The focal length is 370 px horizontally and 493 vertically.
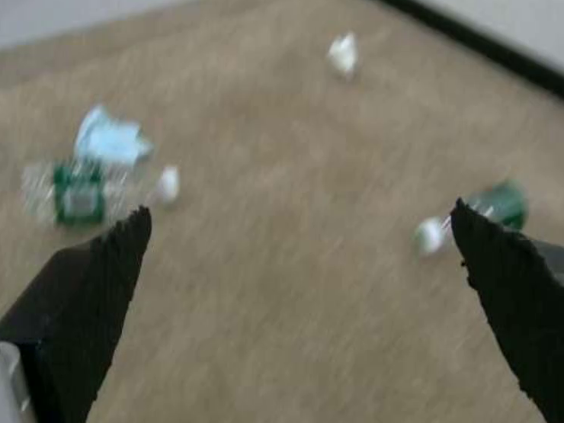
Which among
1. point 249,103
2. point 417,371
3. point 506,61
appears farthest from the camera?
point 506,61

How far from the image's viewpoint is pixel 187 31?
0.780m

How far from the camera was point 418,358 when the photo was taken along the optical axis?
0.406 meters

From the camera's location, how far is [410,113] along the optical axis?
675mm

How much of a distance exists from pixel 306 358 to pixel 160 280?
17.9cm

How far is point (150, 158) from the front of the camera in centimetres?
53.7

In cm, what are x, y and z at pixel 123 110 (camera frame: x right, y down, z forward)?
(-25.7, -12.4, 60.1)

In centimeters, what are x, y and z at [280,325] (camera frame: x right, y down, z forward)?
(-0.1, 9.5, 41.0)

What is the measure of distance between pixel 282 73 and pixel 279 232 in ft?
1.015

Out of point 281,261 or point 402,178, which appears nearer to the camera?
point 281,261

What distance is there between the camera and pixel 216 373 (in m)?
0.370

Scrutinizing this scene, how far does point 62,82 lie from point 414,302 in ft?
2.028

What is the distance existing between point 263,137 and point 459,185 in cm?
30.8

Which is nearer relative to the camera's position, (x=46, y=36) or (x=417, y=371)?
(x=417, y=371)

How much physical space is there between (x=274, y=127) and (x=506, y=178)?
1.244 ft

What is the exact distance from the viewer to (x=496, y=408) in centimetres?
38.3

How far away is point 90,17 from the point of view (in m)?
0.788

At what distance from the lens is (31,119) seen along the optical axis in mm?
567

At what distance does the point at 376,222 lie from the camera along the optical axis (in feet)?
1.694

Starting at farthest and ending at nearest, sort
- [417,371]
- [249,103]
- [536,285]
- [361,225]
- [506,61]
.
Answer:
[506,61] > [249,103] > [361,225] > [417,371] > [536,285]

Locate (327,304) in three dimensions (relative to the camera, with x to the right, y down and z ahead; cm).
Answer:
(5.3, 8.1, 43.2)

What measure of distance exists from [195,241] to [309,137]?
240 millimetres

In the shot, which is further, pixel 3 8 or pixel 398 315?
pixel 3 8
